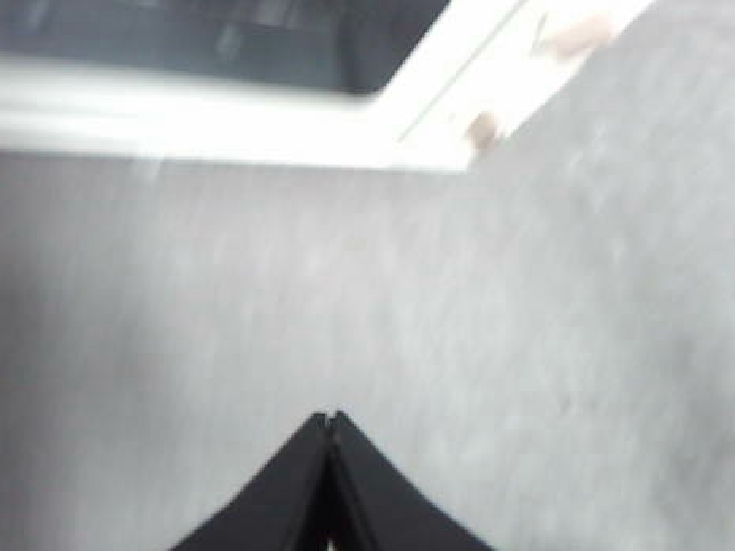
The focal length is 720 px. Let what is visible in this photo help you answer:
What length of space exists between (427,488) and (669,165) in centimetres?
38.0

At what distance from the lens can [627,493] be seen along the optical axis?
1.494 ft

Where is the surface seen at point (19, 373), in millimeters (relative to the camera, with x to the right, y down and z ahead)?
(-158, 45, 321)

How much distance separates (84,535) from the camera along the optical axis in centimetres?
30.6

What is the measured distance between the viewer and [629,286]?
0.537 meters

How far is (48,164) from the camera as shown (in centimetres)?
37.0

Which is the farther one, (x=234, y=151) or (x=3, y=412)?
(x=234, y=151)

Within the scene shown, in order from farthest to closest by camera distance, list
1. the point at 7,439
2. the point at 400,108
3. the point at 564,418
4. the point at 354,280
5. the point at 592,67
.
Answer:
the point at 592,67 → the point at 564,418 → the point at 354,280 → the point at 400,108 → the point at 7,439

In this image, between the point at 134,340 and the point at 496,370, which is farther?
the point at 496,370

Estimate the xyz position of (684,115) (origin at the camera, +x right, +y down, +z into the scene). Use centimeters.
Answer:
(28.3, -14.3, 66.8)

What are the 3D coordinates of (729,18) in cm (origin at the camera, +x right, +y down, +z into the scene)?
(37.7, -26.9, 78.4)

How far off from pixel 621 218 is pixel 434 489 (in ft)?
0.931

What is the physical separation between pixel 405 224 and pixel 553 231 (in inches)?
4.86

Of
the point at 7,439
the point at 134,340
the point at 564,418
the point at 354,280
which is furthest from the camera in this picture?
the point at 564,418

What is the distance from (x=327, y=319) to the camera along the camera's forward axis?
1.340ft

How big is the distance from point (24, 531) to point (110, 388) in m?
0.071

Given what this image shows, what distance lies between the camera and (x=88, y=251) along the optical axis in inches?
14.19

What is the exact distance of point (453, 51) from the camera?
348mm

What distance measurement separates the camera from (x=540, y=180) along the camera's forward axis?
21.38 inches

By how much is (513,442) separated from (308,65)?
246mm

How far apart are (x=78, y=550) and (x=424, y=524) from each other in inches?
10.41

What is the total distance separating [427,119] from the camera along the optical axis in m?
0.401

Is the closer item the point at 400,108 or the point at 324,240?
the point at 400,108
